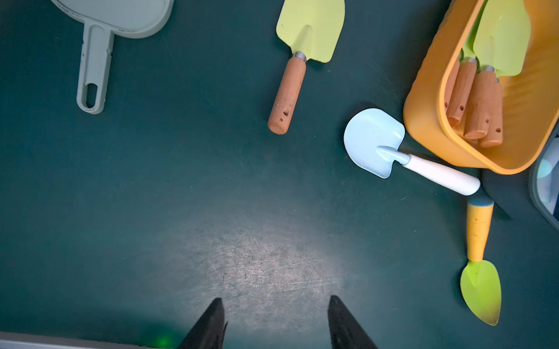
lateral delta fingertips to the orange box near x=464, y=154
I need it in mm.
Right 214 millimeters
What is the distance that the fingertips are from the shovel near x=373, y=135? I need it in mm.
232 millimeters
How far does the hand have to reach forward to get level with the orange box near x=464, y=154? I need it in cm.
14.9 centimeters
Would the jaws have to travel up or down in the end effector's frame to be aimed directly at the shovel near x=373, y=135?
Up
